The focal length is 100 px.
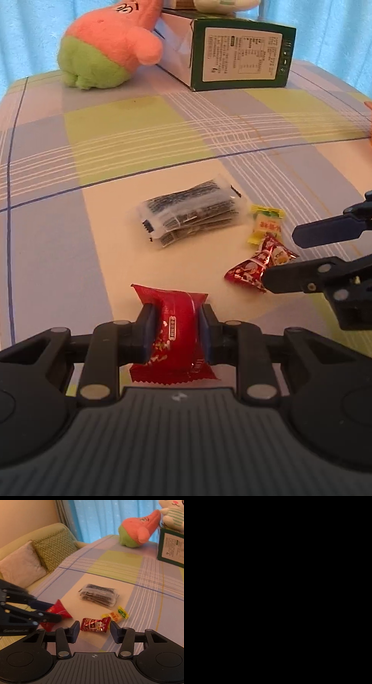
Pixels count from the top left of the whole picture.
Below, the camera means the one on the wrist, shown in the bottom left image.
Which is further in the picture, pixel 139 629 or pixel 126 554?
pixel 126 554

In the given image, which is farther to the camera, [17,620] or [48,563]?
[48,563]

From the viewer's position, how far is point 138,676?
35mm

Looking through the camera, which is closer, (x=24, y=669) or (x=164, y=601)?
(x=24, y=669)

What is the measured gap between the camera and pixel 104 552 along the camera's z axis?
0.402 m

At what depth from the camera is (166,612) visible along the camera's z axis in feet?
0.590

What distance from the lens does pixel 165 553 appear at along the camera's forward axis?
11.48 inches

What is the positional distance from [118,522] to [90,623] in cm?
82.7

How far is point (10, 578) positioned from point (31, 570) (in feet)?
0.744

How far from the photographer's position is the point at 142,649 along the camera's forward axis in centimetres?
13.9

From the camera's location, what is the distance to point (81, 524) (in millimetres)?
1049

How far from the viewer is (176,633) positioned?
0.468 feet

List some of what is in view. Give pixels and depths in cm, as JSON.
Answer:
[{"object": "small red foil candy", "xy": [95, 625], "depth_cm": 17.3}]

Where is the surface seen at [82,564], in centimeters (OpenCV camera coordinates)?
(-3.3, -9.1, 35.2)

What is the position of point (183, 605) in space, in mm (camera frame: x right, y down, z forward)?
(214, 28, 179)

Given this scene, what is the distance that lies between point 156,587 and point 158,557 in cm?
16.2

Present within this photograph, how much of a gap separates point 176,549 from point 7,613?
0.453 metres

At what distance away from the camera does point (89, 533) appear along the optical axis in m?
1.072
